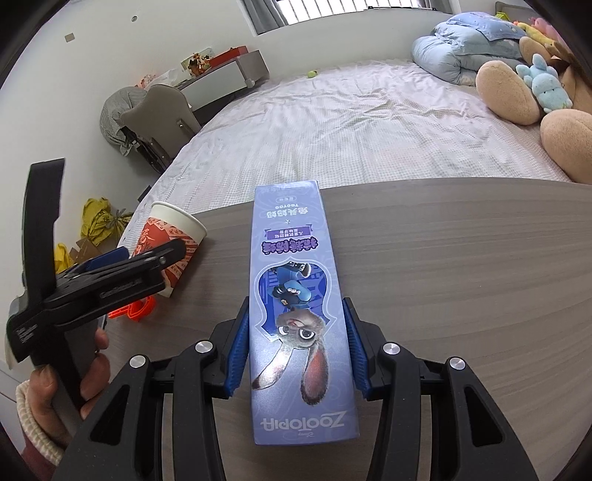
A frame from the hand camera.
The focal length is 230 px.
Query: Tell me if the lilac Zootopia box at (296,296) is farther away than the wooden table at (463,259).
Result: no
